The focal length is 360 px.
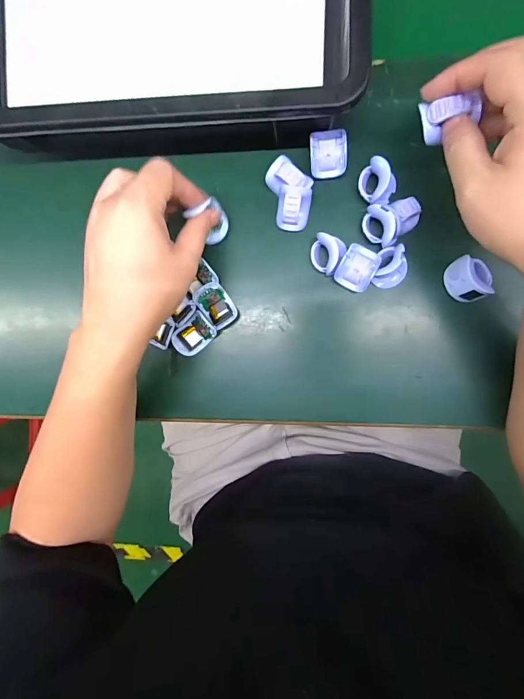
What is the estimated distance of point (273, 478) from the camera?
469 millimetres

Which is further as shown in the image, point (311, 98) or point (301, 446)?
point (301, 446)

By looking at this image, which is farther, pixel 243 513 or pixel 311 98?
pixel 243 513

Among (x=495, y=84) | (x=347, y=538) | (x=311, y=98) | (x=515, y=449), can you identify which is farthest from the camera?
(x=347, y=538)

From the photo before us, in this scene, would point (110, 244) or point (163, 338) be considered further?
point (163, 338)

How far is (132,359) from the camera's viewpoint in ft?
0.880

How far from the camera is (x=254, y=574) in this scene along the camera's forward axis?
1.405 ft

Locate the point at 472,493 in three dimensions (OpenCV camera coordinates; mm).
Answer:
(263, 180, 455)

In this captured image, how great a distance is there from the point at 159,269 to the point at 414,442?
1.355 ft

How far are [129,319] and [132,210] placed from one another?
0.240ft

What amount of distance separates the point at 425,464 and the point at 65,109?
0.546 meters

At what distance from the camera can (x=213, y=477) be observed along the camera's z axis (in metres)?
0.532

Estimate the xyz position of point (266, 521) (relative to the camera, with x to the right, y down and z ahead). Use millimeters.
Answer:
(5, 214, 452)

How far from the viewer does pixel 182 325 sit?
35.7cm

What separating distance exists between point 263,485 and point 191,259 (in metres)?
0.310

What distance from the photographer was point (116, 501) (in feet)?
1.127

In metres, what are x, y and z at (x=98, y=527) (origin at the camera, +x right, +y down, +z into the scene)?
(-0.147, 0.160, 0.327)

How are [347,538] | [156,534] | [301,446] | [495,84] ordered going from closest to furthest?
[495,84] → [347,538] → [301,446] → [156,534]

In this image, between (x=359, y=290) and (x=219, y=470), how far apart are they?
339 millimetres

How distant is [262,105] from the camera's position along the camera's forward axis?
0.894 ft

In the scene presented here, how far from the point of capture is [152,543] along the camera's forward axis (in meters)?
1.207

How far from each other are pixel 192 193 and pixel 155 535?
1.213 meters

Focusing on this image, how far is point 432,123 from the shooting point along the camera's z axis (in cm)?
25.7
